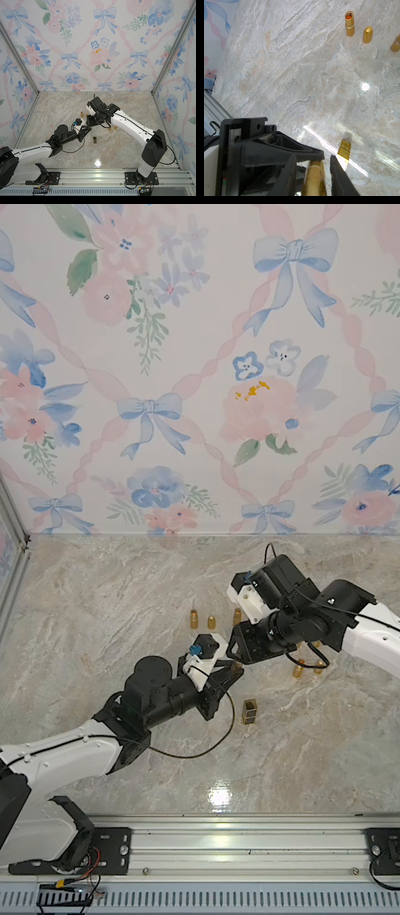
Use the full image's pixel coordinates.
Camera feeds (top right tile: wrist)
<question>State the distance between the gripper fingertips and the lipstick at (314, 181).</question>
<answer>It's 1.9 centimeters.</answer>
